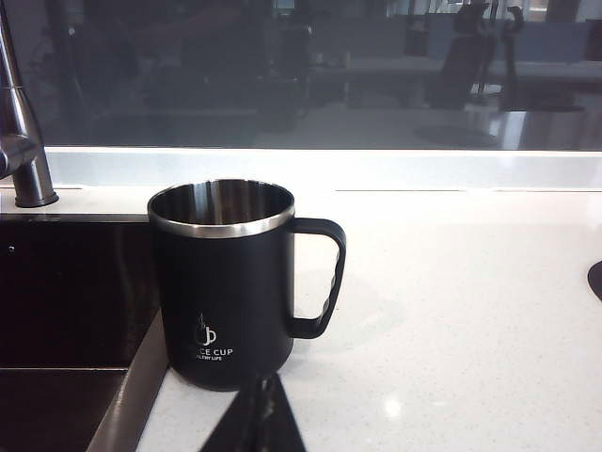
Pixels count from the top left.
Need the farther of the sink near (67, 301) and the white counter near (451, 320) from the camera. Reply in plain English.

The sink is further.

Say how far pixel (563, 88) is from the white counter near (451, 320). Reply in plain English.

Approximately 17.8 in.

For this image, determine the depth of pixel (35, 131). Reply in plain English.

Estimated at 20.4 in.

